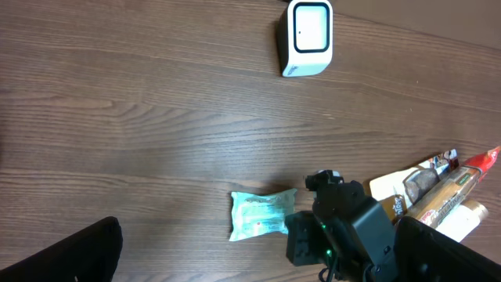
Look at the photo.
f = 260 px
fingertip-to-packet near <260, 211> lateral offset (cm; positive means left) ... -1.4
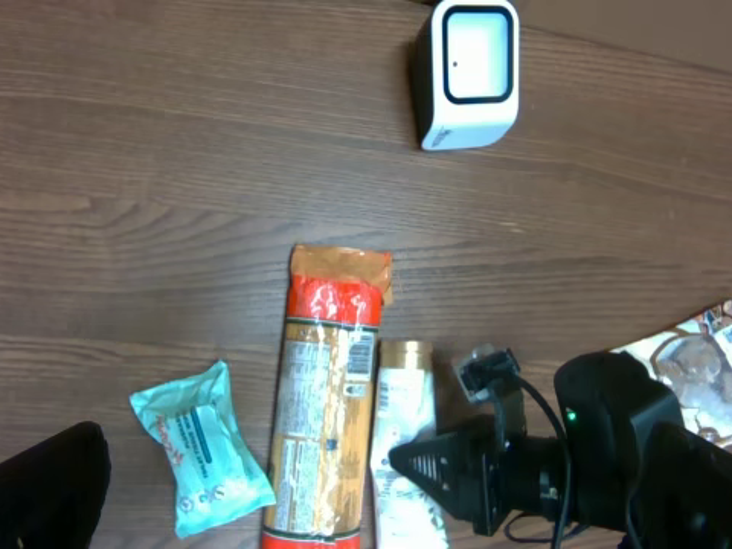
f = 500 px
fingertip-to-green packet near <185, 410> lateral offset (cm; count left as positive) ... 14.7
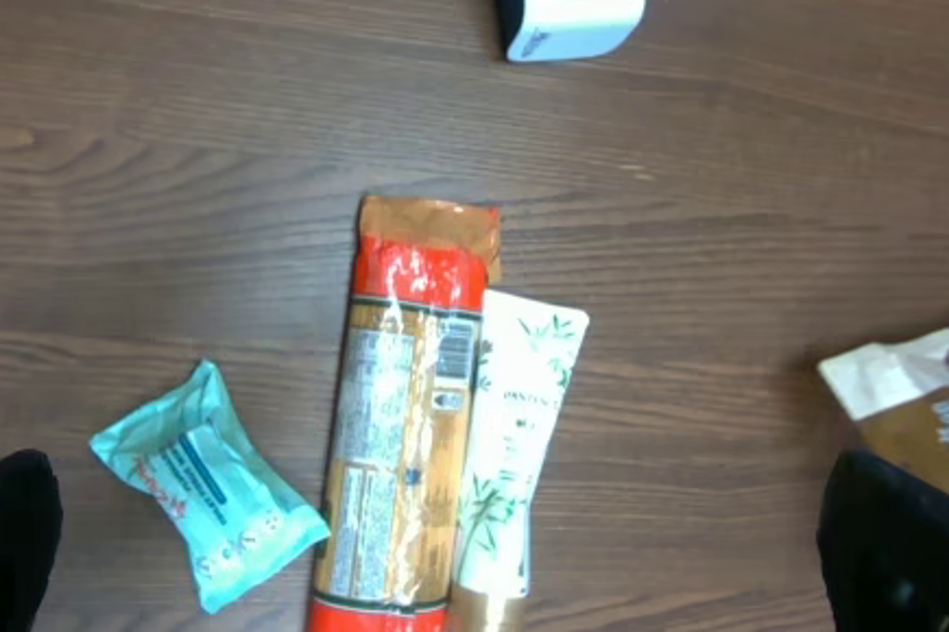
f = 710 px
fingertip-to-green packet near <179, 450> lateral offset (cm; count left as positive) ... 13.9
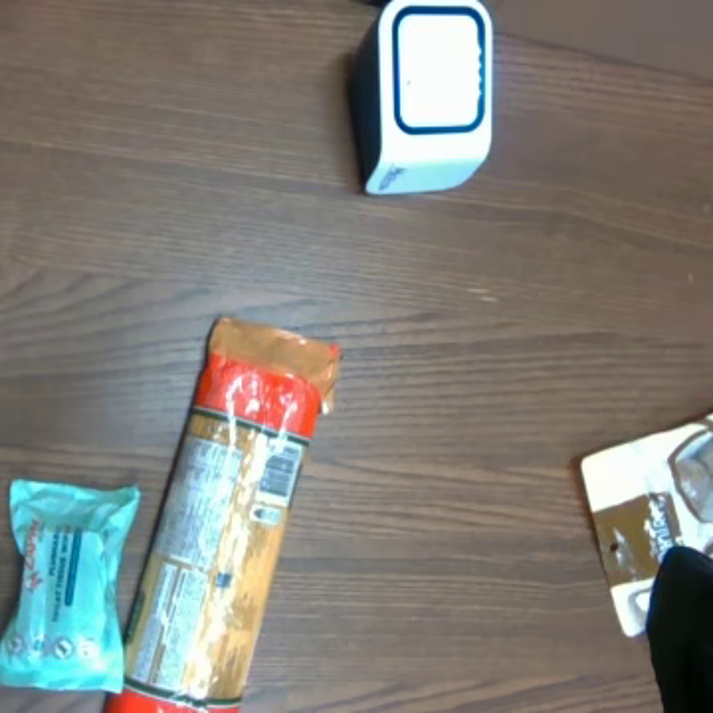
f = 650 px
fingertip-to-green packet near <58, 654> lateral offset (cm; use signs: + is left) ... 14.6
